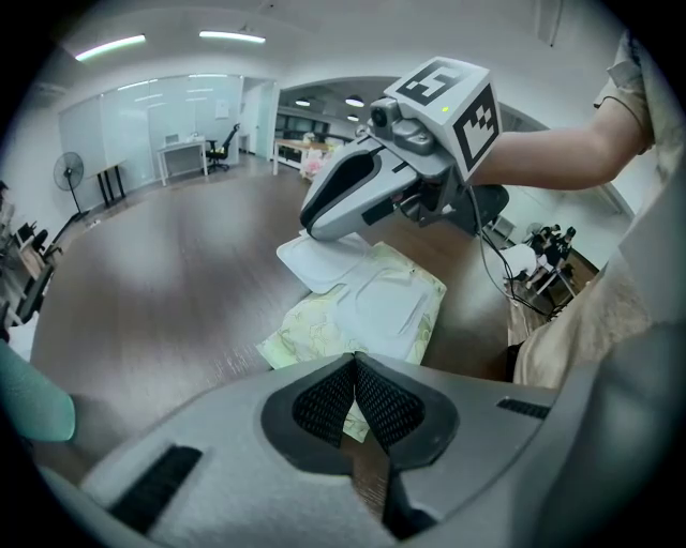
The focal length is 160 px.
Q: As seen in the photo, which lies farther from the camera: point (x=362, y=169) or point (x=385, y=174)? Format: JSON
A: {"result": "point (x=362, y=169)"}
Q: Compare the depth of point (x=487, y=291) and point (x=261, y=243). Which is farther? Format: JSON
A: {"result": "point (x=487, y=291)"}
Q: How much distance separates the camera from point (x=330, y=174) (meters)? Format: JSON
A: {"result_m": 0.148}
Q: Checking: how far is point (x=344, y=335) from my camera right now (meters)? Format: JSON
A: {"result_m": 0.107}
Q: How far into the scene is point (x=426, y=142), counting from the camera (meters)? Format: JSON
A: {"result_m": 0.091}
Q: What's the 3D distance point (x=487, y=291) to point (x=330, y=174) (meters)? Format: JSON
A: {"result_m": 0.392}
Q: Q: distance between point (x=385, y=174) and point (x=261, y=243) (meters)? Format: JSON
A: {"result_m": 0.209}
